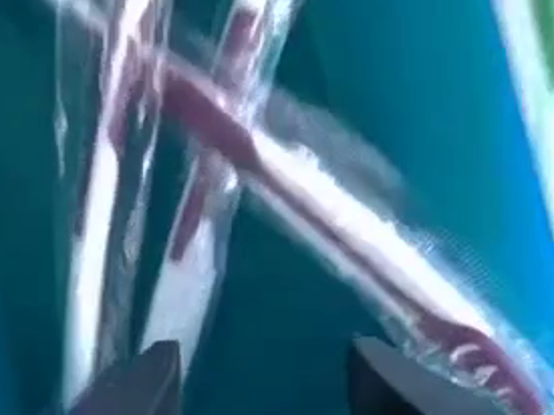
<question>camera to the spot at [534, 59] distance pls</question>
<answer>14.4 cm from the camera.</answer>
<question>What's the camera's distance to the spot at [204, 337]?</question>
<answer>That's 16.4 cm.</answer>
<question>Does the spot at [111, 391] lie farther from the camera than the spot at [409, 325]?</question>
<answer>no</answer>
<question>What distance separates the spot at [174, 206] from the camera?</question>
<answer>Close to 15.0 cm.</answer>
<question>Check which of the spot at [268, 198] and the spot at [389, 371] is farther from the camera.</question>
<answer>The more distant is the spot at [268, 198].</answer>
